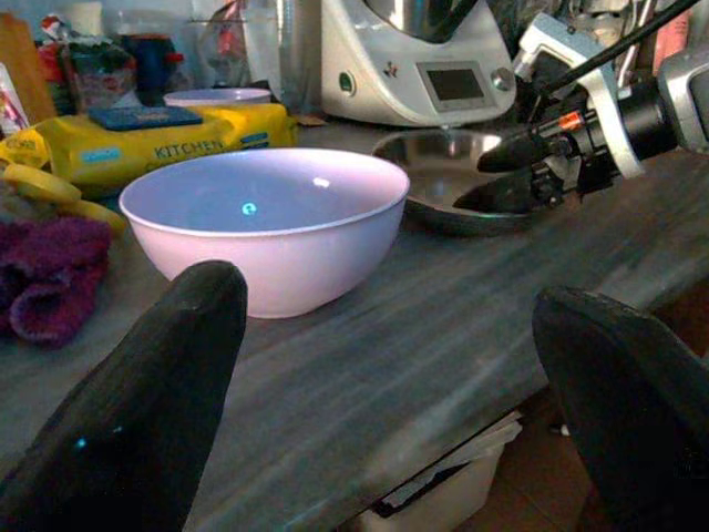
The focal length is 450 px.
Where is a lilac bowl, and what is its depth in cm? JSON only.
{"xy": [266, 222], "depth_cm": 28.2}
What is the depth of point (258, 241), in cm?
17.3
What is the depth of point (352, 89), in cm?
65.7
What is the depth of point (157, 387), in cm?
6.0
